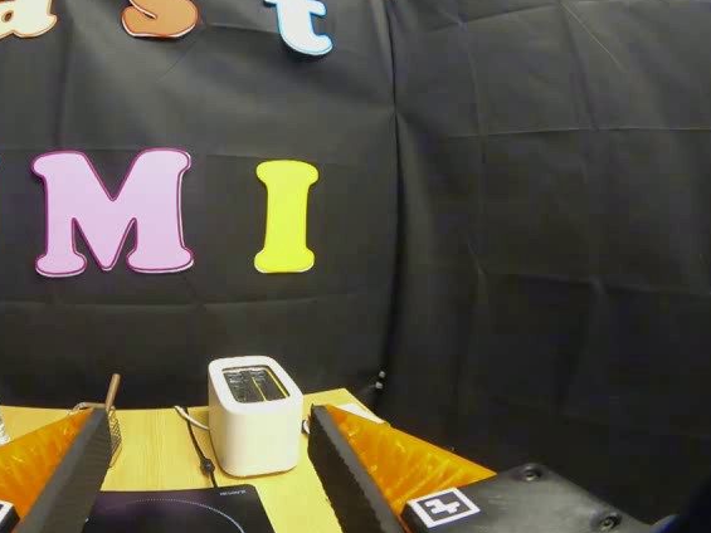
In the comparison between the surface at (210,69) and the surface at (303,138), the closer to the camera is the surface at (210,69).
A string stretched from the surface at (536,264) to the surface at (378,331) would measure 52.6 centimetres.
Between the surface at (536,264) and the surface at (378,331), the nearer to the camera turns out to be the surface at (536,264).
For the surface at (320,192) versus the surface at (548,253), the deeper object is the surface at (320,192).
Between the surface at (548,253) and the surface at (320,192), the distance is 62.0 centimetres.
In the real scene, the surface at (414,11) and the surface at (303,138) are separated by 70.8 centimetres, point to point.
